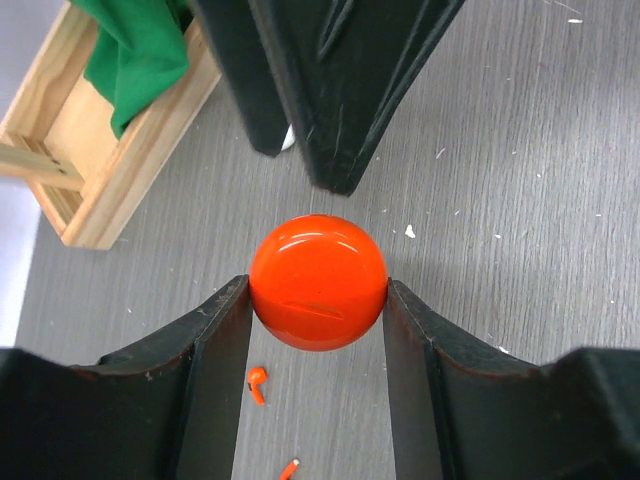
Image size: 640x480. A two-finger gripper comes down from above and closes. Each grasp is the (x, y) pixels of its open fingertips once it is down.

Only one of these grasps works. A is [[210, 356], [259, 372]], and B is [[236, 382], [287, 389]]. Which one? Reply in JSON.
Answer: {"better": "B", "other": "finger_hits_object"}

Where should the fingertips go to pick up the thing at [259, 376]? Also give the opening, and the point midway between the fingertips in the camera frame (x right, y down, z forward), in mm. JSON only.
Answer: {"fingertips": [[246, 383], [276, 387]], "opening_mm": 32, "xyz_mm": [-52, 126, 343]}

